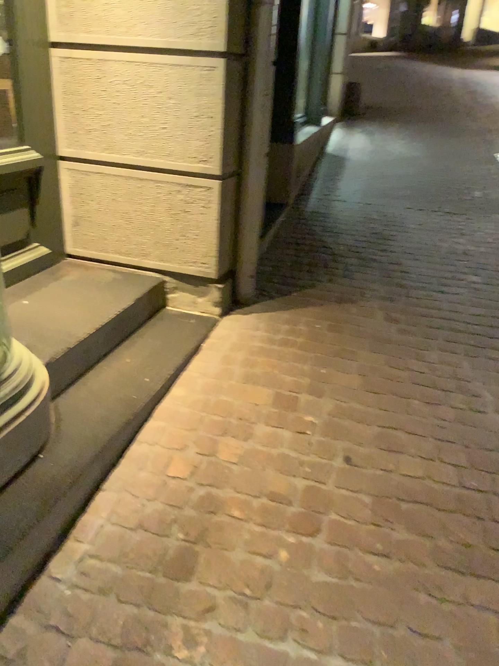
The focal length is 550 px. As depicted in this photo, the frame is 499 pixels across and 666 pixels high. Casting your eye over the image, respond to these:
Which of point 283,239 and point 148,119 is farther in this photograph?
point 283,239

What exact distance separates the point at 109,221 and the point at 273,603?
1.91 metres

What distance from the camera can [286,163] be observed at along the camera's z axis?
4.43 m

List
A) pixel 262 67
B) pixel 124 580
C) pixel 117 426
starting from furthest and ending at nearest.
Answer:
pixel 262 67 > pixel 117 426 > pixel 124 580

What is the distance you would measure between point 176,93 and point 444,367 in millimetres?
1652

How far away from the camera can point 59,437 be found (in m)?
1.72

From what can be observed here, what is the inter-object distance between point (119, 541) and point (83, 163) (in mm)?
1780

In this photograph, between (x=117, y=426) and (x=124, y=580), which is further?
(x=117, y=426)

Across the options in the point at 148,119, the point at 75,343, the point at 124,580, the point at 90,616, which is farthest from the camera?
the point at 148,119

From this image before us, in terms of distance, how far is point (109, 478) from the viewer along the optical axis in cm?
173

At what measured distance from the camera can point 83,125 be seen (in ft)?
8.27

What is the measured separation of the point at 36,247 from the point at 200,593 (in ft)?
6.02

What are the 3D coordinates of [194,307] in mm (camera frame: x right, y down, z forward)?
(-261, -91, 2689)

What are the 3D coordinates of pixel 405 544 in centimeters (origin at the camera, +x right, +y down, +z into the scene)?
(45, 62, 158)

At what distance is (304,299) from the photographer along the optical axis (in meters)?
2.91

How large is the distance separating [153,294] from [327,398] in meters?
1.01

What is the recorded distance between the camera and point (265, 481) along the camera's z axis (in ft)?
5.78

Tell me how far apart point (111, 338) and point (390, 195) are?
3.29m

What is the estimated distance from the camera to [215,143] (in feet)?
7.86

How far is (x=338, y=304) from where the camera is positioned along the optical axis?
2.88 meters

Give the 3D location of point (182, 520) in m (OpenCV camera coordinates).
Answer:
(-0.19, 0.57, 1.60)

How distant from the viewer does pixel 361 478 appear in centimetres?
180

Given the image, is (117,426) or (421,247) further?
(421,247)
